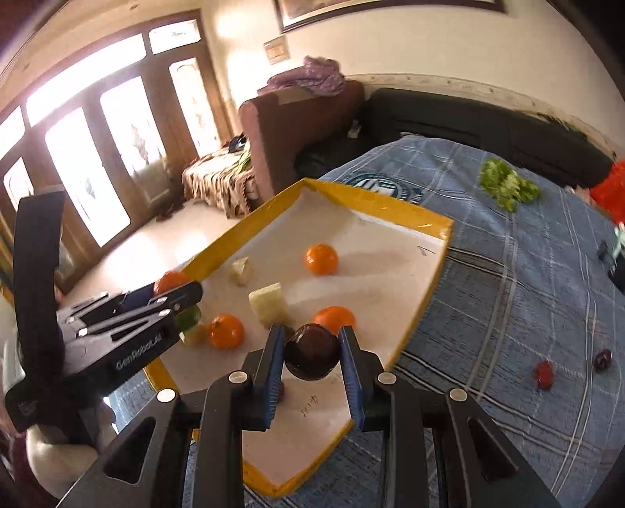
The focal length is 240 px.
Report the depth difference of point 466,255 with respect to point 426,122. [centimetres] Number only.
-88.9

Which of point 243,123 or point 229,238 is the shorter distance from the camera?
point 229,238

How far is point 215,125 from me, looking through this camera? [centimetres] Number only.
263.3

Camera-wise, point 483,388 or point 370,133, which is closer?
point 483,388

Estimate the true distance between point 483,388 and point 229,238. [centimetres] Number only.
31.7

